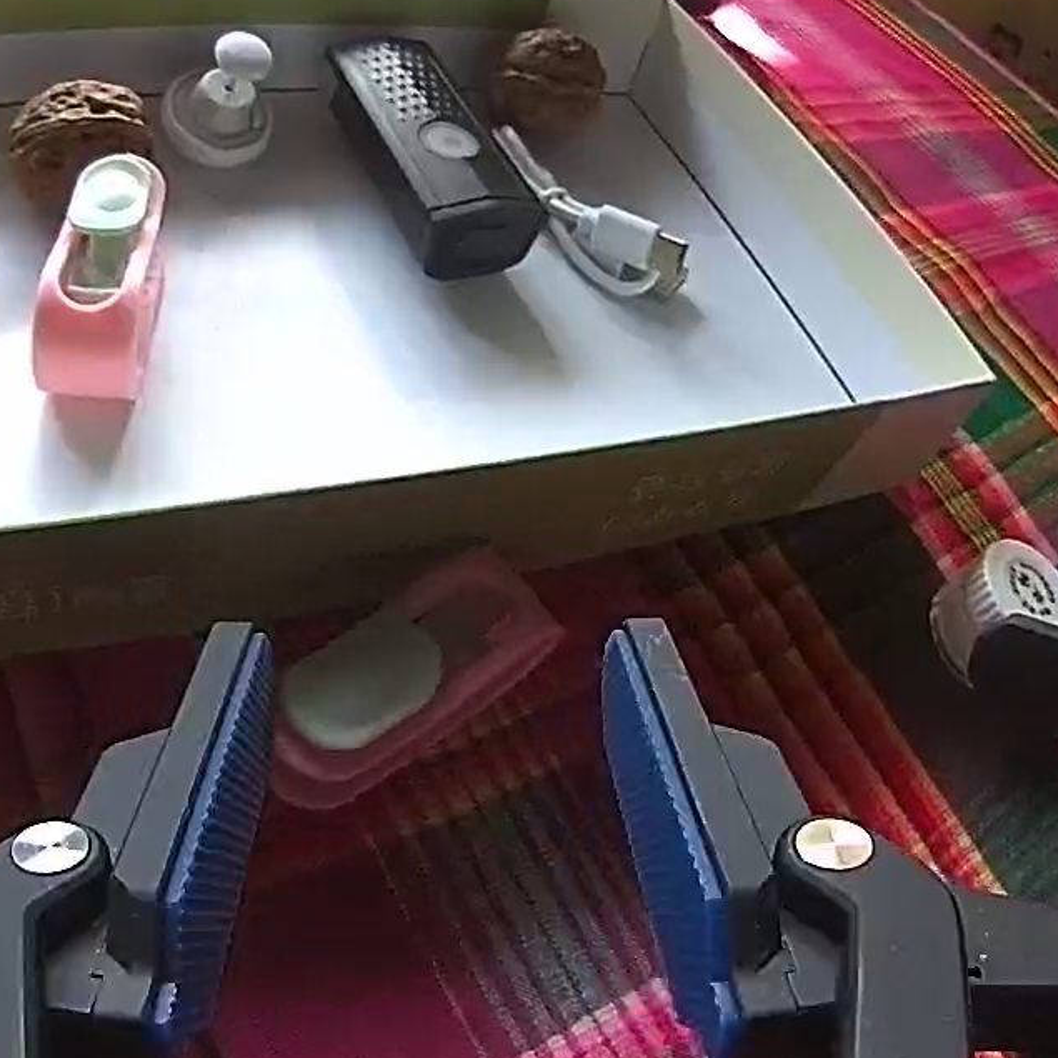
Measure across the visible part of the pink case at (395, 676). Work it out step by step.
Real size ≈ 1.9 cm
Edges: (359, 624), (438, 738)
Size in pixels = √((438 − 359)² + (738 − 624)²) = 139 px
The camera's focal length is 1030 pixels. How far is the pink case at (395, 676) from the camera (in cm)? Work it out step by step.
Distance from the camera = focal length × real size ÷ size in pixels = 1030 × 1.9 ÷ 139 = 14.1 cm
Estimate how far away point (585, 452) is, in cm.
14.6
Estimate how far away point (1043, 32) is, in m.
0.793
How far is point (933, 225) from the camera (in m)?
0.294
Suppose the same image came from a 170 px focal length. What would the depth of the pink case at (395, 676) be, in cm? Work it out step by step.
Distance from the camera = focal length × real size ÷ size in pixels = 170 × 1.9 ÷ 139 = 2.3 cm
